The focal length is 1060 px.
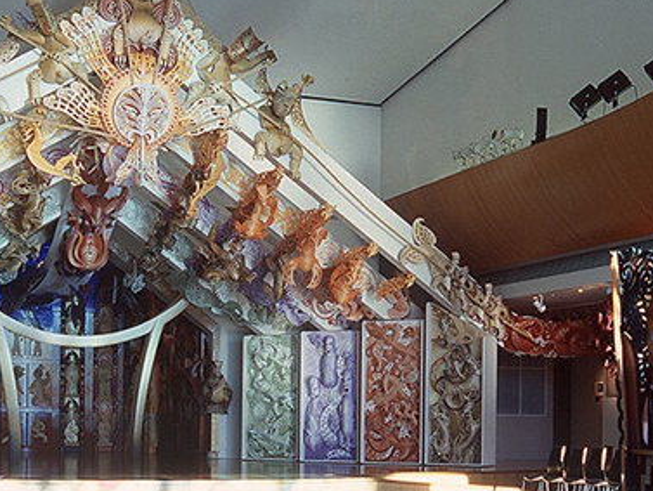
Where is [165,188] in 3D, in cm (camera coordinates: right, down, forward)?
(-244, -87, 1593)

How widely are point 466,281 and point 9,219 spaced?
707cm

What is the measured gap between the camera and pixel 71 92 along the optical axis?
565 inches

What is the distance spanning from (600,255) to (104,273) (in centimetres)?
1089

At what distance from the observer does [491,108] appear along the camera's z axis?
60.6 feet

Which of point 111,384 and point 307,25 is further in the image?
point 111,384

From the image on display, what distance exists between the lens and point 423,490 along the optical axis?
46.9 ft

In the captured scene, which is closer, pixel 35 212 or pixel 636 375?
pixel 636 375

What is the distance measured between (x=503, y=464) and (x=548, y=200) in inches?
229

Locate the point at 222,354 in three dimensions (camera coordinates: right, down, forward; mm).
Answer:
(-1917, 2011, 19372)

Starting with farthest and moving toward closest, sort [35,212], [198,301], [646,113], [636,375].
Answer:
[198,301], [35,212], [646,113], [636,375]

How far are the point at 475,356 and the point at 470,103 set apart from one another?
477 cm

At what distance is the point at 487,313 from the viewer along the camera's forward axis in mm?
16765

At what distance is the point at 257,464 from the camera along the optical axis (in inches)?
679

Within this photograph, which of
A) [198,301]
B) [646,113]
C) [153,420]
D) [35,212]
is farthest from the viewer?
[153,420]

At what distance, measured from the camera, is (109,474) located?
48.4 feet

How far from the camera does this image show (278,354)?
18259 mm

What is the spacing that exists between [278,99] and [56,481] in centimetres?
616

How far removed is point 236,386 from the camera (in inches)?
771

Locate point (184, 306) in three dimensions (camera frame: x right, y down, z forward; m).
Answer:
(-2.54, 1.08, 18.73)

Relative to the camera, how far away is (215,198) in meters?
16.2

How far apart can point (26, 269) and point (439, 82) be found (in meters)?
8.48

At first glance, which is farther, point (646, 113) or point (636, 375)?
point (646, 113)
